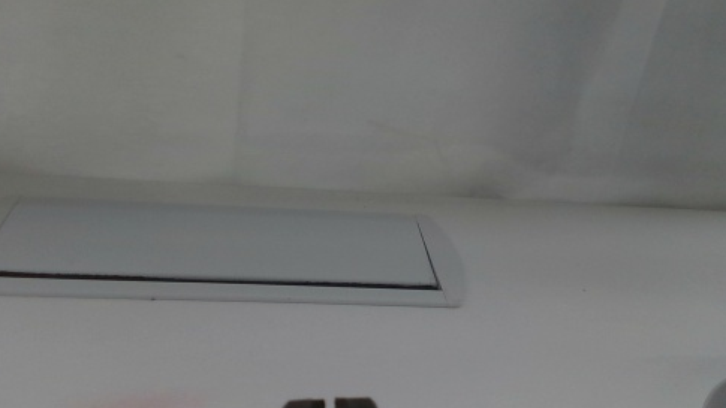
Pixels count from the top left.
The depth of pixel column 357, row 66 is twenty inches.
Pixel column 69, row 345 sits fifteen inches from the camera.
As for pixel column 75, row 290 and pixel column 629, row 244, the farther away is pixel column 629, row 244.
